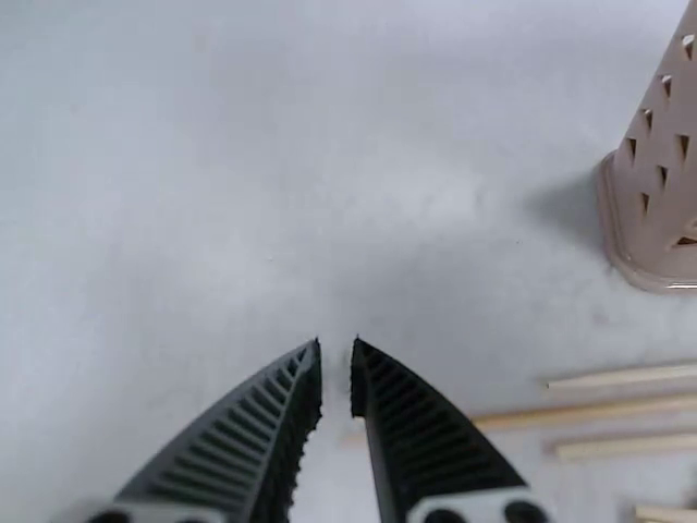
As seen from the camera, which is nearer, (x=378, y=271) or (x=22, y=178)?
(x=378, y=271)

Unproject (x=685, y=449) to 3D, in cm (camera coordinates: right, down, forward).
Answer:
(11.7, 6.5, 17.0)

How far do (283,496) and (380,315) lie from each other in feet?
0.39

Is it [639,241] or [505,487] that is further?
[639,241]

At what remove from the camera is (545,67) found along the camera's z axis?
256 mm

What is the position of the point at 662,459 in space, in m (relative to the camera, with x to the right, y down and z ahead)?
(0.108, 0.068, 0.170)

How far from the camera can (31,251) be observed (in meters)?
0.24

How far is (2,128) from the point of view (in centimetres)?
28.7

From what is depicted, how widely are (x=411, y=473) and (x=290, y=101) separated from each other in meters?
0.22

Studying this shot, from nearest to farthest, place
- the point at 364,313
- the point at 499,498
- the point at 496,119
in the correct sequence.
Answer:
1. the point at 499,498
2. the point at 364,313
3. the point at 496,119

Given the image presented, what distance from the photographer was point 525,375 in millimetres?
188

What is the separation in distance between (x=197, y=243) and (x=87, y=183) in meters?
0.08

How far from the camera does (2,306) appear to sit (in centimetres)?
23.1

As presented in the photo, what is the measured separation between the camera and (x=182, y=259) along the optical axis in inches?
9.05

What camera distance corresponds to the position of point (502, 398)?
18.5 cm

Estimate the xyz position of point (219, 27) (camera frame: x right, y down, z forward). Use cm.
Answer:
(-8.0, -14.4, 30.3)

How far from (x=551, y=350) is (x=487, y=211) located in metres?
0.07

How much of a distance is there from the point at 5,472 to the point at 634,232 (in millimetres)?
265

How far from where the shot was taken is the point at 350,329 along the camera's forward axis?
20.4 cm

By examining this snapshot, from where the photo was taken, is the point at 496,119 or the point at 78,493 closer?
the point at 78,493

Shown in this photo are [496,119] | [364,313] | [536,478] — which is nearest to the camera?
[536,478]

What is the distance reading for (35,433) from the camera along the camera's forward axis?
0.20 m

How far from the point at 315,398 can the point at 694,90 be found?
0.470 feet
